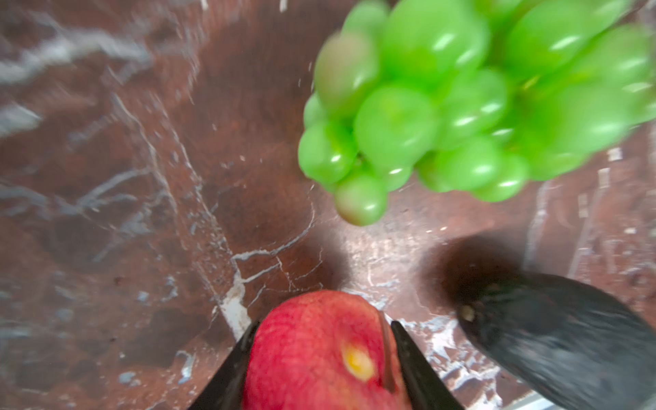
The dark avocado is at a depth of 9.4 cm.
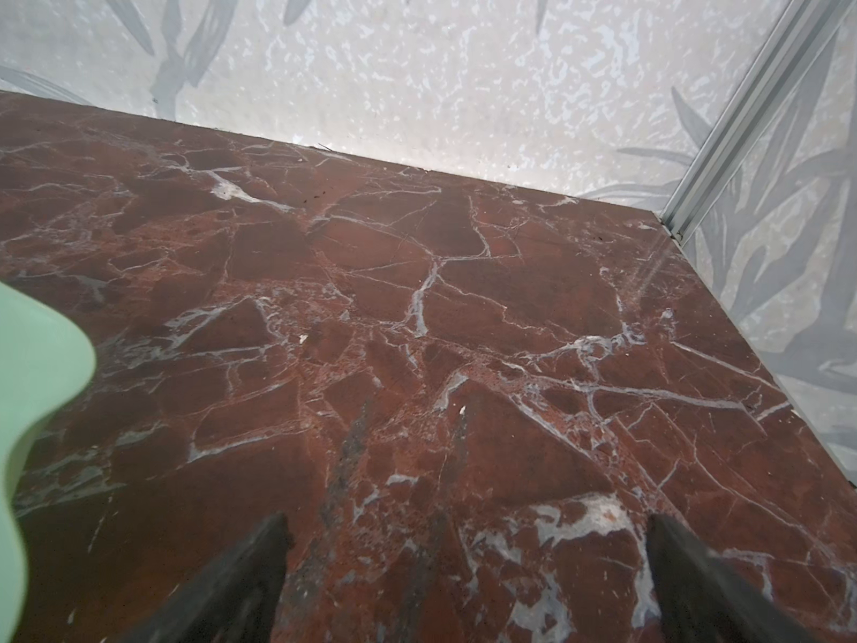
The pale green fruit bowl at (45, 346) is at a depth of 11.7 cm.
